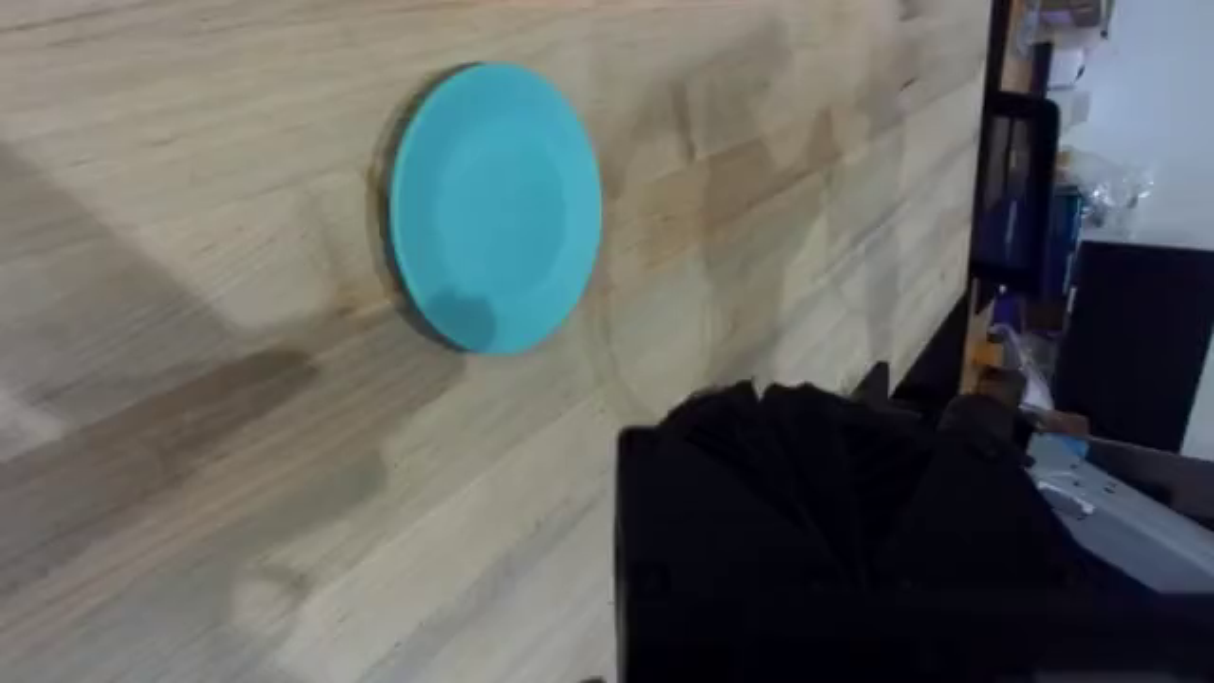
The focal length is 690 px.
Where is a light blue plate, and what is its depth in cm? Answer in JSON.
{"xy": [496, 202], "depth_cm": 27.9}
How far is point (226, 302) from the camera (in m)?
0.208
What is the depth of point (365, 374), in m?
0.249
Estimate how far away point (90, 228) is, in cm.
17.9
